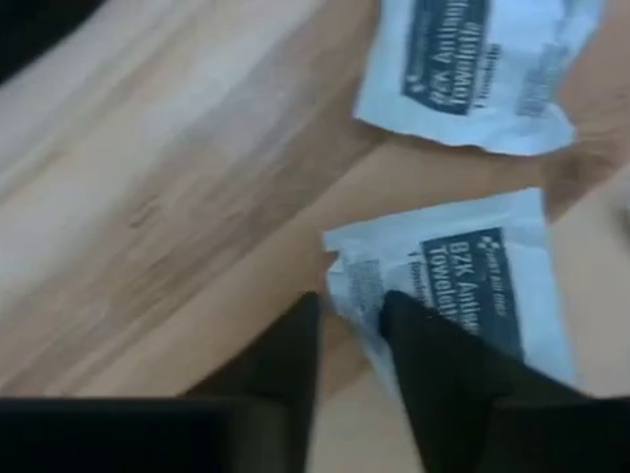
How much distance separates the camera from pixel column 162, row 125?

That's 9.3cm.

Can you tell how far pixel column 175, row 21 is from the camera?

I'd estimate 9.1cm.

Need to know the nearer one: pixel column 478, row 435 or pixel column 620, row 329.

Closer: pixel column 478, row 435

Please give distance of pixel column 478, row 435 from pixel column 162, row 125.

About 8.4cm, straight-line.

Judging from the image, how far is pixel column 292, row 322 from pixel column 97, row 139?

approx 5.8cm

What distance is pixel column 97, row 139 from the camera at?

About 9.4cm from the camera.

